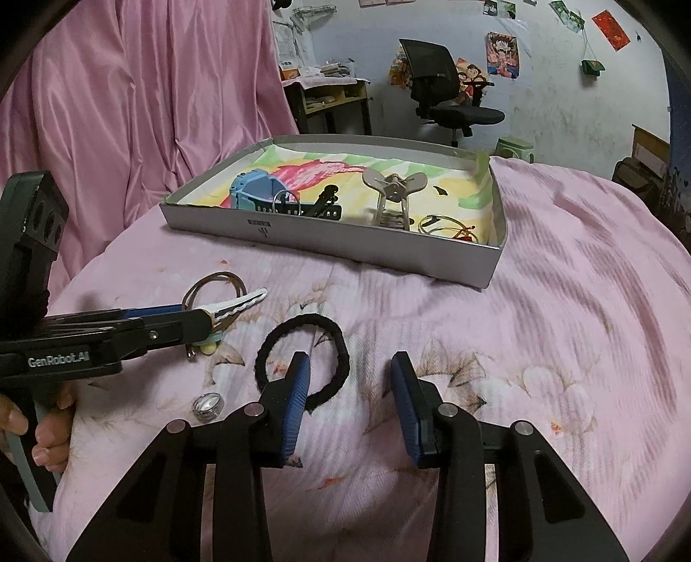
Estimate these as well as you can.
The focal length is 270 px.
### I'd like to know the distance between the blue watch at pixel x=255, y=190 and the grey shallow box at pixel x=492, y=260. Use cm.
Best guess: 21.2 cm.

### How far away does the grey shallow box at pixel x=492, y=260 sit from the point where this was shot, in cm?
The camera is 14.9 cm from the grey shallow box at pixel x=492, y=260.

### Find which of the blue watch at pixel x=255, y=190 and the spot at pixel x=141, y=426 lies farther from the camera.
The blue watch at pixel x=255, y=190 is further away.

### I'd like the distance from the camera to the spot at pixel x=218, y=266. Use cm.
It's about 20.3 cm away.

### So which is further, the spot at pixel x=269, y=154 or the spot at pixel x=416, y=221?
The spot at pixel x=269, y=154 is further away.

### Does the spot at pixel x=268, y=377 fall at a range of less than 7 cm from the camera? Answer yes or no.
No.

### Could you work out the distance between the spot at pixel x=416, y=221 and the spot at pixel x=218, y=266, in cm?
Approximately 17.7 cm.

### Between the spot at pixel x=574, y=277 and the spot at pixel x=153, y=385, which is at greater depth?
The spot at pixel x=574, y=277 is the farther one.

